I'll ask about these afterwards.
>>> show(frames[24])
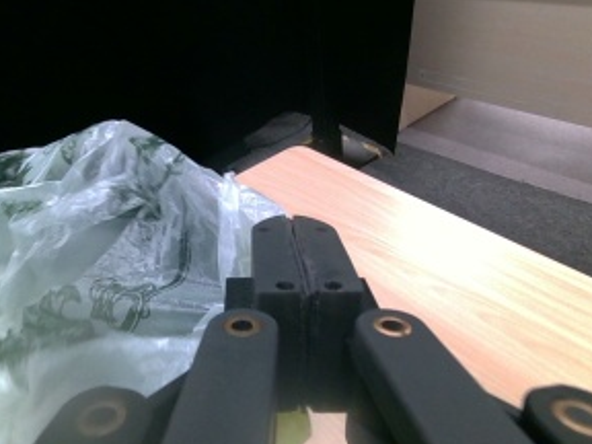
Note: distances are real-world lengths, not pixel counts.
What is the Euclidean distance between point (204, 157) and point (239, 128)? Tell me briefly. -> My estimate is 0.18 m.
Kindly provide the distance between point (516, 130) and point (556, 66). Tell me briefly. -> Close to 0.54 m.
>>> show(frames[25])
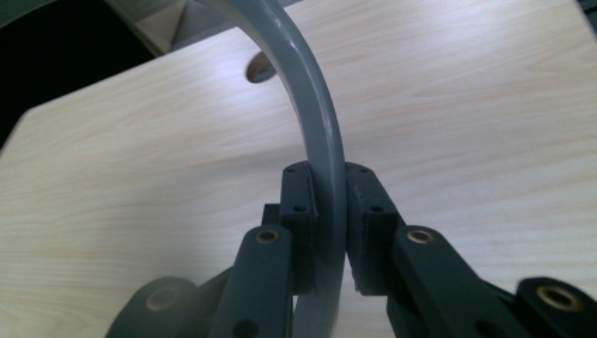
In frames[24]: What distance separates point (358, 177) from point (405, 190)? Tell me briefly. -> About 1.13 m.
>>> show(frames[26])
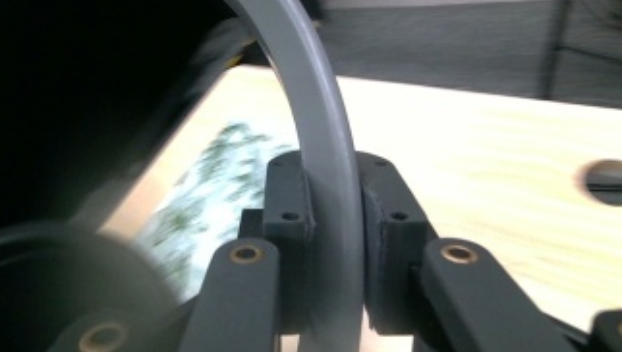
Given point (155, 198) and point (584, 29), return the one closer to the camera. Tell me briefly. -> Point (155, 198) is nearer.
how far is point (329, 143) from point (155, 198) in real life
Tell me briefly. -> I get 0.54 m.
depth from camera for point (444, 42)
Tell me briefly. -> It's 1.52 m away.
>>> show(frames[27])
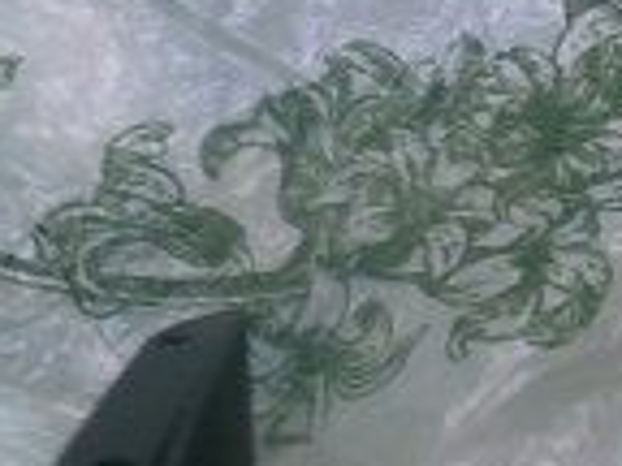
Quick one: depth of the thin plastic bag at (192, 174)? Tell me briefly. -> Close to 0.12 m.
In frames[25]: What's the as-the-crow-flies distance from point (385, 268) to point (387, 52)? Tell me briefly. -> That's roughly 0.23 m.
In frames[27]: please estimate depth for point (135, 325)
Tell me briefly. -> Looks like 0.10 m.
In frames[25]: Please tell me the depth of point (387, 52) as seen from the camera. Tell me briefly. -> 0.26 m or so.
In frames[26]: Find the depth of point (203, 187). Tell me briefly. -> I'd estimate 0.56 m.
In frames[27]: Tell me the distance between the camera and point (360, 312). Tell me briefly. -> The camera is 0.10 m from point (360, 312).
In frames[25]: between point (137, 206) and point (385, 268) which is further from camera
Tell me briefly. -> Point (137, 206), by depth.
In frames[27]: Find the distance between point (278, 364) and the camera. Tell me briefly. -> 0.10 m from the camera.
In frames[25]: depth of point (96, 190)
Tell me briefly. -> 0.36 m from the camera.
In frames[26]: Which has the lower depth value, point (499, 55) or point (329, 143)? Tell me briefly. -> Looks like point (329, 143).
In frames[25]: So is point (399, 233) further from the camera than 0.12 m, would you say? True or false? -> false
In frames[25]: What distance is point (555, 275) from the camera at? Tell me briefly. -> Approximately 0.15 m.
